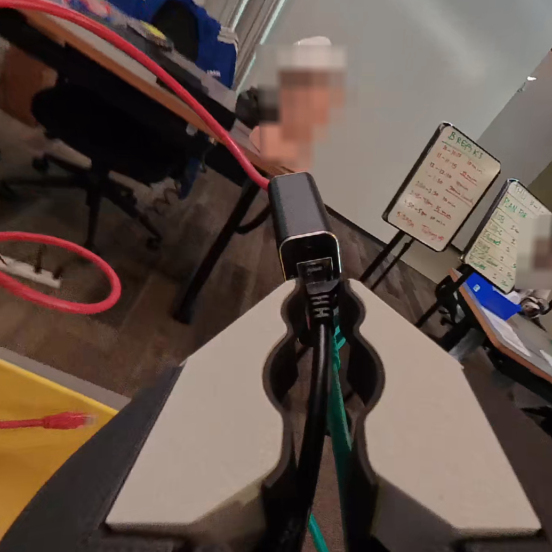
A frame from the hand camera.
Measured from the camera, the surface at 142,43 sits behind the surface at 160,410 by 1611 millimeters.
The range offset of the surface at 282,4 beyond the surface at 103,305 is 3409 millimeters.
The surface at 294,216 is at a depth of 160 millimeters.
